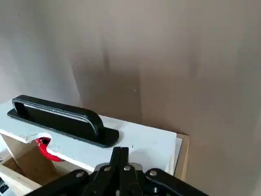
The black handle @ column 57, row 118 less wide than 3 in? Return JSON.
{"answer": true}
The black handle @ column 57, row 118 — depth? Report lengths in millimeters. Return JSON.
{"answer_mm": 221}
